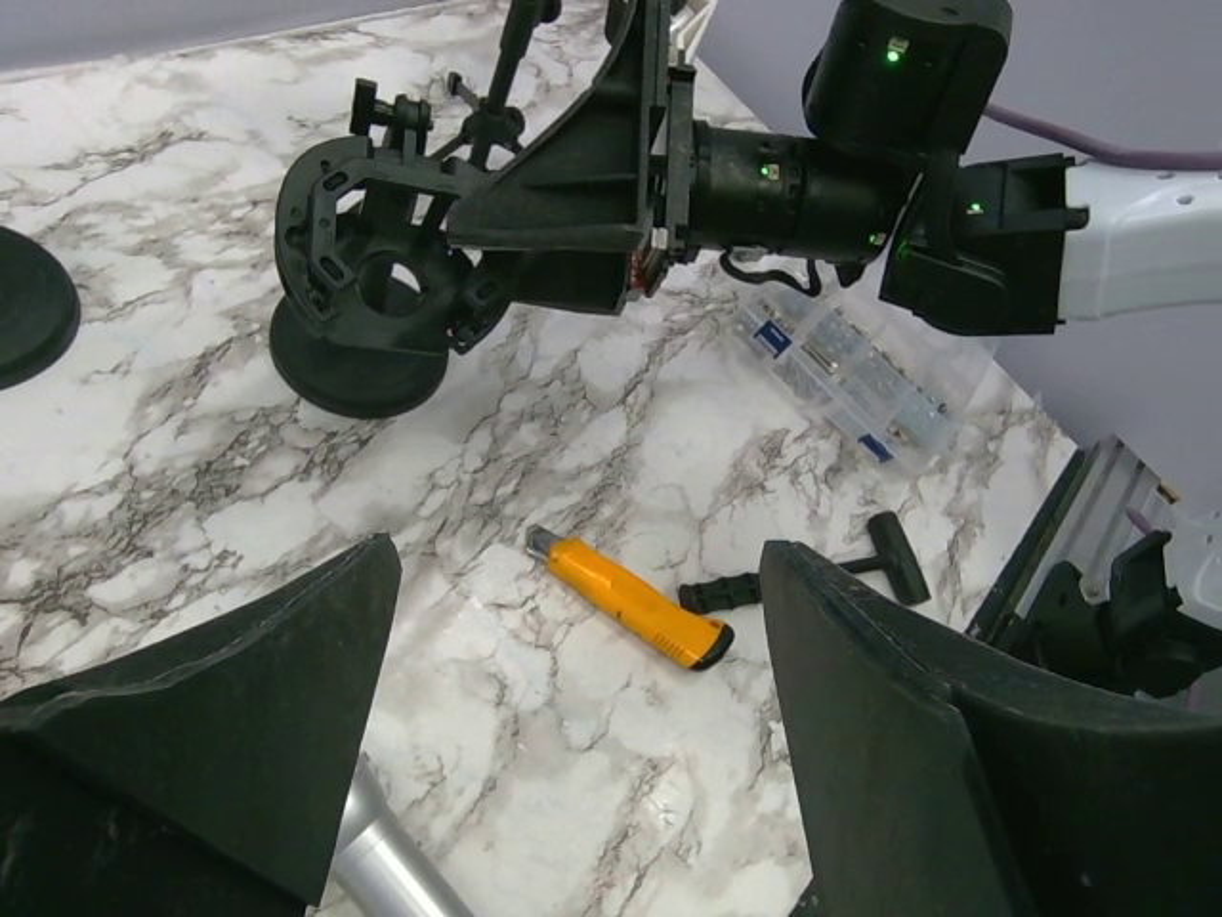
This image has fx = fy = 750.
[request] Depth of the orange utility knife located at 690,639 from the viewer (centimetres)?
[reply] 45.5 cm.
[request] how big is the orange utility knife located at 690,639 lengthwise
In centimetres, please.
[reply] 13.9 cm.
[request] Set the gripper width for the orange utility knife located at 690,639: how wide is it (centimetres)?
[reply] 2.8 cm.
